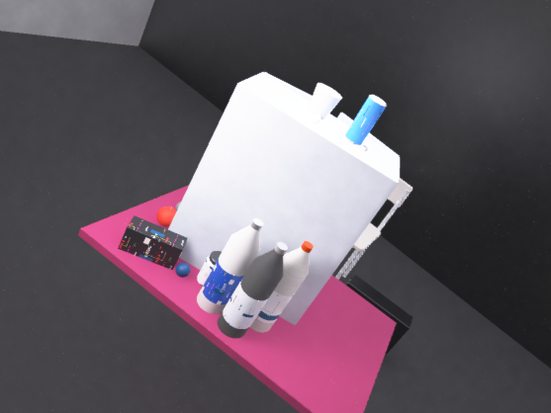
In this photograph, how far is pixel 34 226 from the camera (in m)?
2.397

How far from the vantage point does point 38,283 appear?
2143 millimetres

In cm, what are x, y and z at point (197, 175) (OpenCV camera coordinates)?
(-21.6, -8.7, 130.7)

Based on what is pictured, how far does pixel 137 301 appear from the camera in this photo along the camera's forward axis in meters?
2.305

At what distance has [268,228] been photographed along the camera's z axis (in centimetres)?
131.6

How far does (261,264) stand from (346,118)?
568 mm

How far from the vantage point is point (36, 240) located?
233.2 cm

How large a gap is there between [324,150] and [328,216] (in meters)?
0.188

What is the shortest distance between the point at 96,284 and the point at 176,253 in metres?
1.121

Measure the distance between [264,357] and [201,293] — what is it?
24.9 centimetres

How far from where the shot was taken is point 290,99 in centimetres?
129.1

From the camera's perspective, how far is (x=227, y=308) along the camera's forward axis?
4.125ft

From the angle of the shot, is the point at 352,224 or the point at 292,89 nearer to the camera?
the point at 352,224

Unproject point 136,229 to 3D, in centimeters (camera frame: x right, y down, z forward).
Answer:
(-38.5, 6.5, 131.8)

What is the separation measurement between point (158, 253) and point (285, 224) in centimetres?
37.4

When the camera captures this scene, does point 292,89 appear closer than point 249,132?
No

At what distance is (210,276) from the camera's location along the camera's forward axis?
1.282m

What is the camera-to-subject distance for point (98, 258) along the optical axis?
241.9 cm

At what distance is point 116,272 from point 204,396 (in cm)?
78.5

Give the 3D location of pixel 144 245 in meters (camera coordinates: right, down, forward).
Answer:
(-0.367, 0.110, 1.338)
